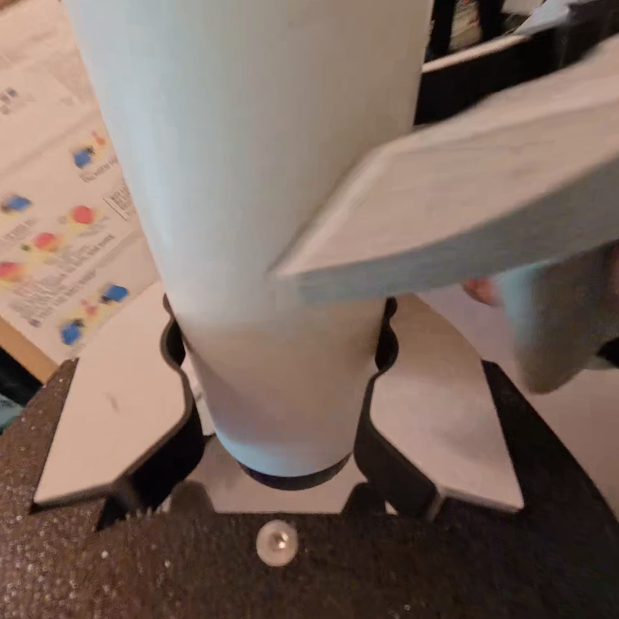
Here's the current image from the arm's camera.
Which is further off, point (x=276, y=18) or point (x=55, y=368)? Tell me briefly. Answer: Point (x=55, y=368), it's more distant.
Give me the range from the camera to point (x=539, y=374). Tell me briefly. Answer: The depth is 70 mm.
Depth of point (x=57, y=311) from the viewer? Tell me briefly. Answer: I'd estimate 302 mm.
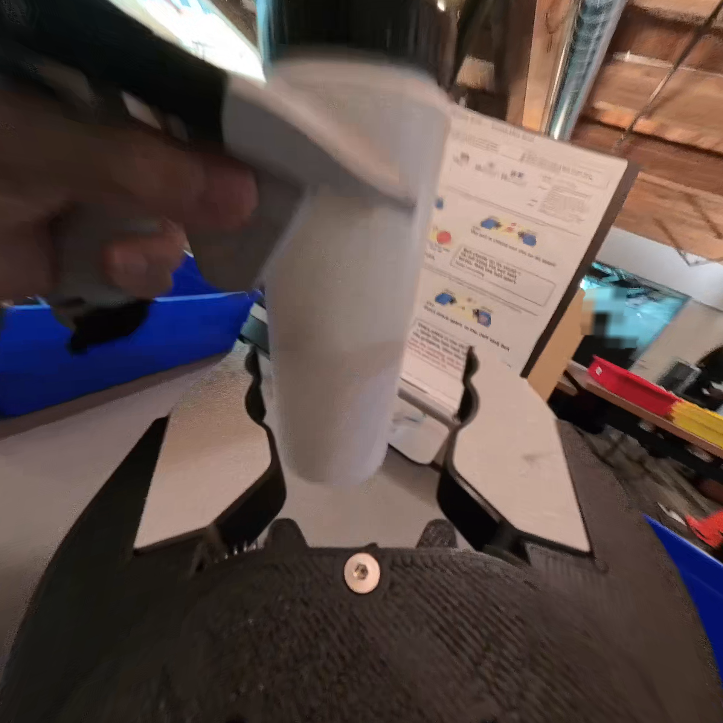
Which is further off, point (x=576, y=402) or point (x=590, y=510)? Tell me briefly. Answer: Point (x=576, y=402), it's more distant.
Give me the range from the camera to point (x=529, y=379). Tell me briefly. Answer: The depth is 355 mm.
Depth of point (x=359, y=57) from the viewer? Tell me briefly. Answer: I'd estimate 82 mm.
